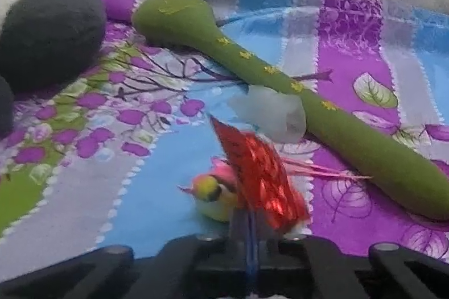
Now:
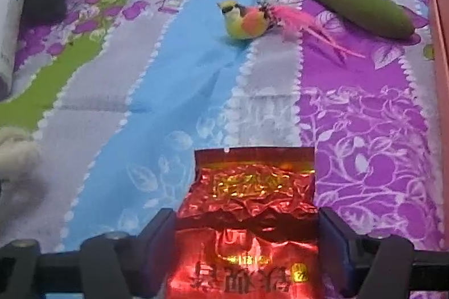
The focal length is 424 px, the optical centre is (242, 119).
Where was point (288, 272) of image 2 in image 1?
out of view
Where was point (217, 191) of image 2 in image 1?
out of view
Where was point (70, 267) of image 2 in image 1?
on the gripper
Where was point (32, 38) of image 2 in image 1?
out of view
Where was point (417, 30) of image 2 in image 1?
out of view
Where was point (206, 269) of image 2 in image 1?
out of view
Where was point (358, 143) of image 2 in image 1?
out of view
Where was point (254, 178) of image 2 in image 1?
out of view
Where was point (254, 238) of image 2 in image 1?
out of view
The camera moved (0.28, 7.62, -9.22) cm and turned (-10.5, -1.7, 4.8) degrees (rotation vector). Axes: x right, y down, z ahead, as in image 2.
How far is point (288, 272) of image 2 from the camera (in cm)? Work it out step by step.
In image 1: out of view, so can't triangulate
Depth ≈ 13.3 cm
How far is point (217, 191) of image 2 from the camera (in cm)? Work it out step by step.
In image 1: out of view, so can't triangulate
Depth ≈ 15.8 cm
